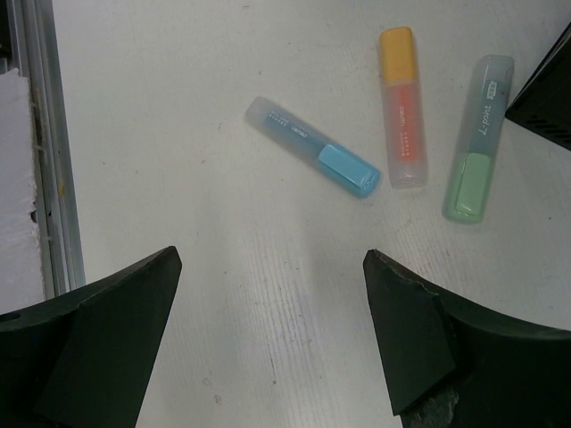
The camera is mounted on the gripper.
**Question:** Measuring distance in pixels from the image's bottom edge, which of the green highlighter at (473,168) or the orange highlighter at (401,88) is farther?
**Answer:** The orange highlighter

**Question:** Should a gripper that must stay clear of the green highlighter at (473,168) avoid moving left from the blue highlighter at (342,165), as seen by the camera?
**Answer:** No

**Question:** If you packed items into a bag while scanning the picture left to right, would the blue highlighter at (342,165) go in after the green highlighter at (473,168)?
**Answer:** No

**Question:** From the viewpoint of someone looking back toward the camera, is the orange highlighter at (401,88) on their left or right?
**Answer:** Left

